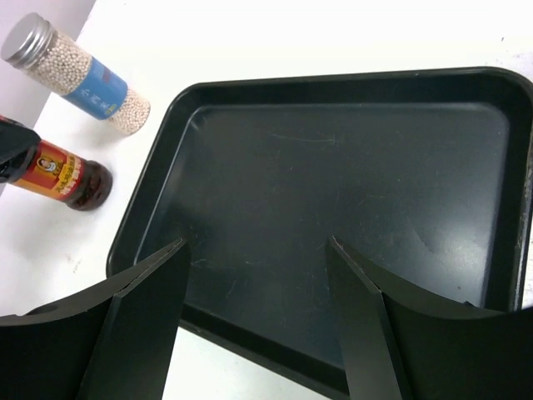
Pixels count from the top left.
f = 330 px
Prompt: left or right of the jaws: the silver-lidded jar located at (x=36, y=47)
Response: left

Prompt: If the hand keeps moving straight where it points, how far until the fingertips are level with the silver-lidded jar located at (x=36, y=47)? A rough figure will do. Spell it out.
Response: two hundred thirty-six millimetres

